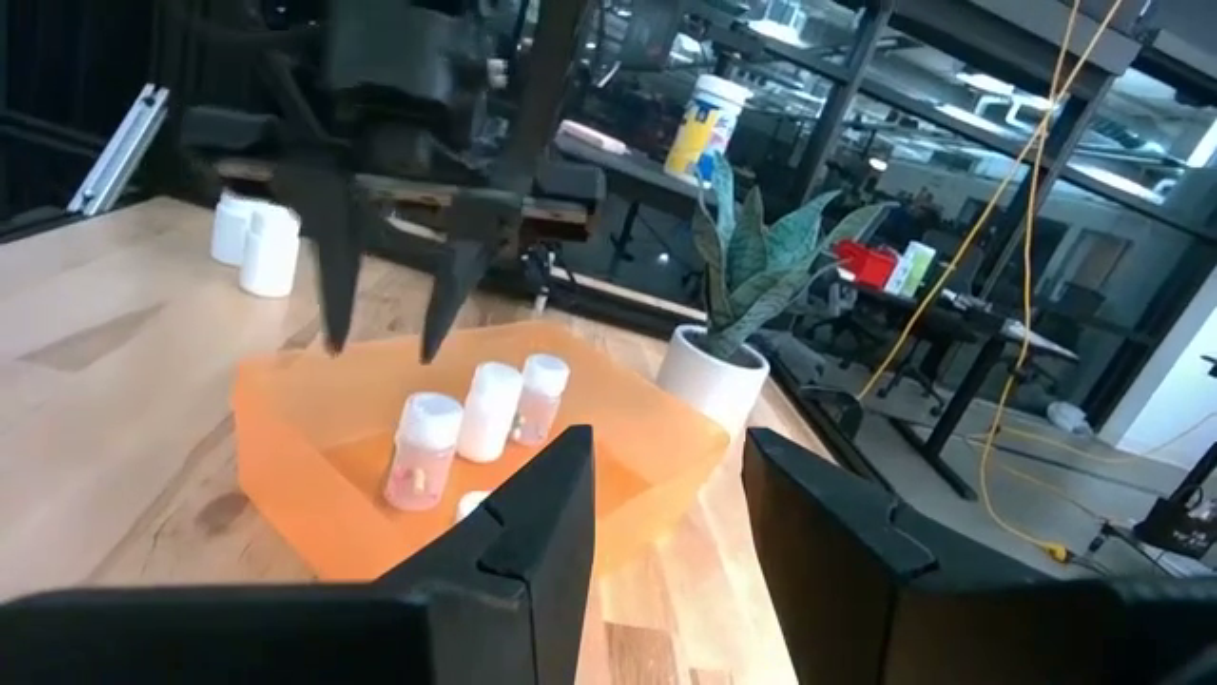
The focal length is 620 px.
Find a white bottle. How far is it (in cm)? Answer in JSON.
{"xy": [491, 400], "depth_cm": 39.7}
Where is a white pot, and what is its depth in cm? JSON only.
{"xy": [715, 387], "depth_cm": 54.3}
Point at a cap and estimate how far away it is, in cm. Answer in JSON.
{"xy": [428, 429], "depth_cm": 33.1}
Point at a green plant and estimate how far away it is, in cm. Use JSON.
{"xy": [757, 255], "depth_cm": 54.5}
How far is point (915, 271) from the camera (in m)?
2.622
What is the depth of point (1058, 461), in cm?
379.5
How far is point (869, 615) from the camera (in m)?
0.064
